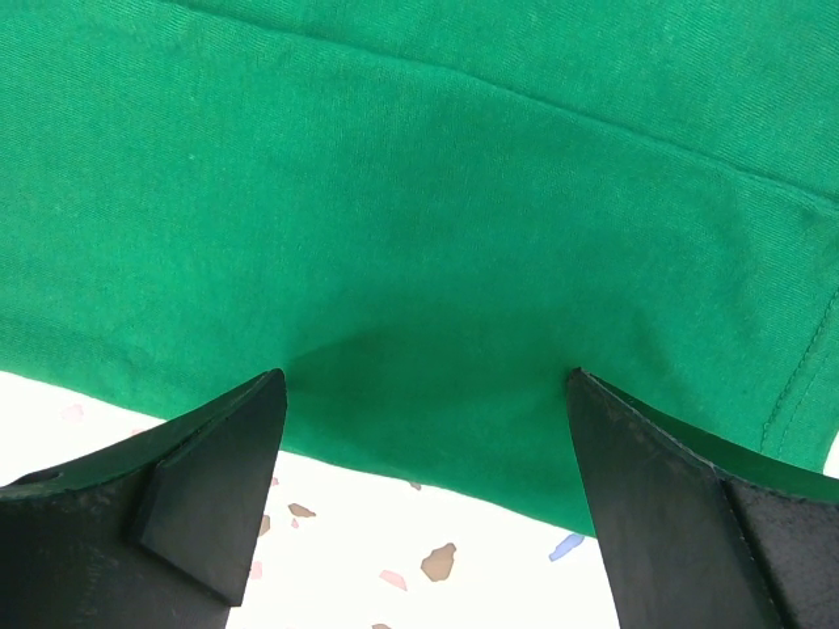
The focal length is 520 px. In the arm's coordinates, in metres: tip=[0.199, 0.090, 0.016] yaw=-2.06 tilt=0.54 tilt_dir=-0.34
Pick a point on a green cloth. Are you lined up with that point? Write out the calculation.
Green cloth: at (424, 206)
Spot straight below the gripper: (427, 375)
Offset right in the image: about 0.000 m
Offset up in the image: about 0.050 m
Image right, in the arm's axes = (cos(yaw), sin(yaw)) = (cos(-2.06), sin(-2.06)) = (-0.470, -0.883)
Image up, in the arm's axes = (-sin(yaw), cos(yaw)) = (0.883, -0.470)
Move = offset right * image right + offset up * image up = 0.000 * (-0.470, -0.883) + 0.050 * (0.883, -0.470) = (0.044, -0.024) m
New position = tip + move = (0.199, 0.090) + (0.044, -0.024) = (0.243, 0.066) m
Distance to move = sqrt(0.044^2 + (-0.024)^2) = 0.050 m
Lined up (within 0.02 m)? 0.050 >= 0.02, so no
